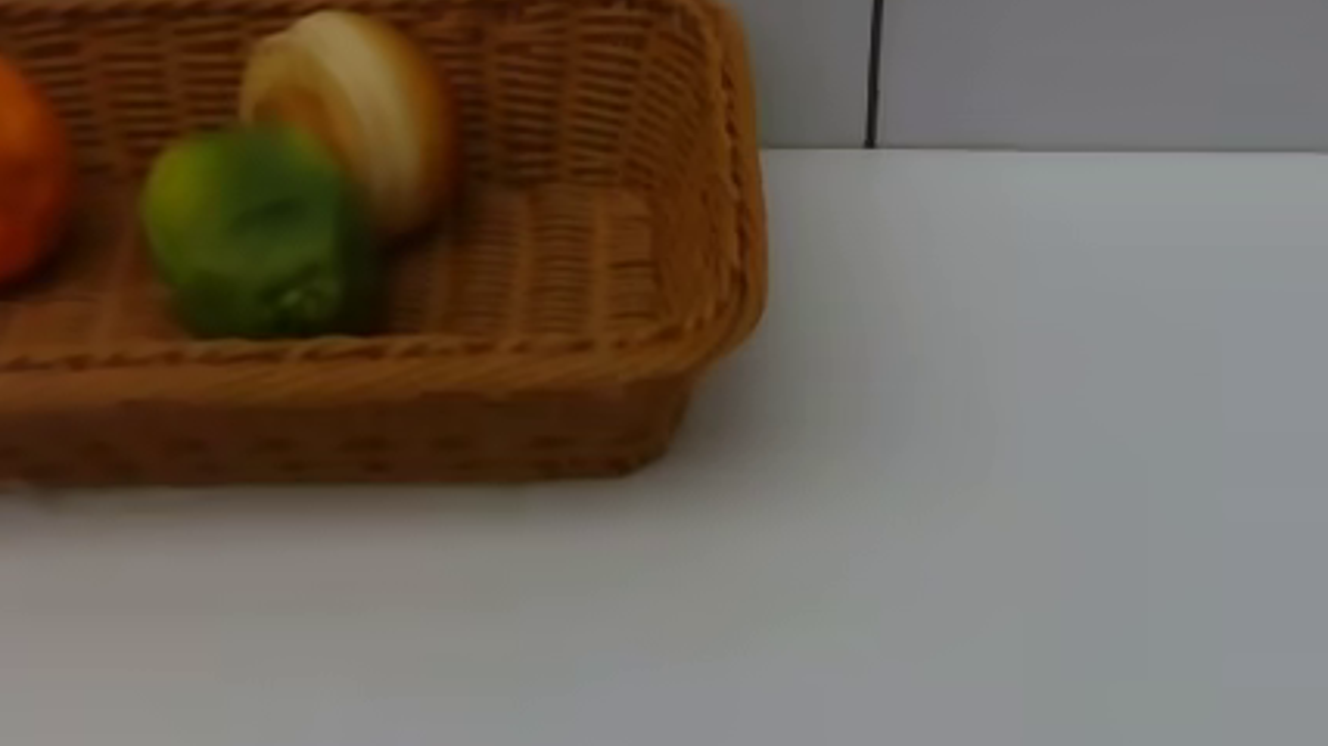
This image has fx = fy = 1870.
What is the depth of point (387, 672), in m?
0.50
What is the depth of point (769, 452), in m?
0.57
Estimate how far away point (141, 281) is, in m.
0.59
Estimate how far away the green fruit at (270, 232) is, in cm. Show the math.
Real size ≈ 6.0 cm
Edges: (147, 245), (367, 223)
Apparent size = sqrt((367 - 147)^2 + (245 - 223)^2) = 221 px
Distance = focal length * real size / apparent size = 1870 * 6.0 / 221 = 50.8 cm
